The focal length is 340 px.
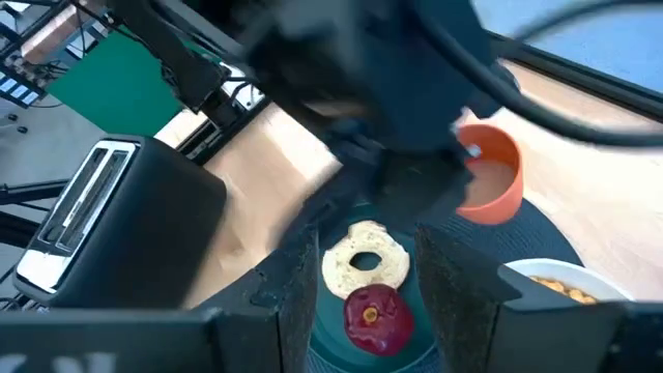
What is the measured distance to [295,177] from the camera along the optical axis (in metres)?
0.547

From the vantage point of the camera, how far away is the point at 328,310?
16.15 inches

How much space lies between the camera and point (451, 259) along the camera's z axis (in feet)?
0.258

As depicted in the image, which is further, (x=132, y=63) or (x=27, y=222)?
(x=132, y=63)

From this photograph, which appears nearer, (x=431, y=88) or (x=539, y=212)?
(x=431, y=88)

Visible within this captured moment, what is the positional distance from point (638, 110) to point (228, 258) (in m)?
0.576

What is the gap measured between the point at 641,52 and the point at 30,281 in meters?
0.794

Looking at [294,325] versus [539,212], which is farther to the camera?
[539,212]

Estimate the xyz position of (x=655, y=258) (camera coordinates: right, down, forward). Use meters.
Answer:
(0.318, 0.071, 0.326)

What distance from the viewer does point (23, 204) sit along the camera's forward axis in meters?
0.514

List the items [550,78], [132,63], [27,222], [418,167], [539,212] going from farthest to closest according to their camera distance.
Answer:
[132,63]
[27,222]
[550,78]
[539,212]
[418,167]

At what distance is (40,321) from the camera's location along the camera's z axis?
35mm

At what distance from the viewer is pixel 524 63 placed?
1.566 ft

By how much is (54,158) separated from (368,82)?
11.065ft

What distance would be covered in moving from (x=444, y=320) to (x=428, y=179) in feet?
0.366

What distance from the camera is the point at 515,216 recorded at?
39.0 centimetres

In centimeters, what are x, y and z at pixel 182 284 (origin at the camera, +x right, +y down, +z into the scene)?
(-22.0, 14.9, 50.4)

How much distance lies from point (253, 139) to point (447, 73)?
535mm

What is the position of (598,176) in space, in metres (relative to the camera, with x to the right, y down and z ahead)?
(0.304, -0.010, 0.376)

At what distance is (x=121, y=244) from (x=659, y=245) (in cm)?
58.9

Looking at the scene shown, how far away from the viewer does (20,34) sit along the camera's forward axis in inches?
55.58

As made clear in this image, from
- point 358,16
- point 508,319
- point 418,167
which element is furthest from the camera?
point 418,167

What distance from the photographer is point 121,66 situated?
150.4cm
